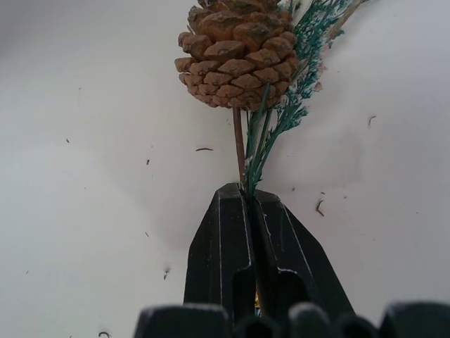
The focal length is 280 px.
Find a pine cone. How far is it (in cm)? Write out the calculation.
Position in the image: (240, 46)
Endpoints: (191, 55), (295, 55)
Size in pixels = 295 - 191 = 104 px
Actual size ≈ 3.4 cm
Distance = focal length · actual size / size in pixels = 280 · 3.4 / 104 = 9.2 cm
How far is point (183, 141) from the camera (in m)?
0.114
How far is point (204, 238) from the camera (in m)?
0.069
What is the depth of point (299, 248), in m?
0.066
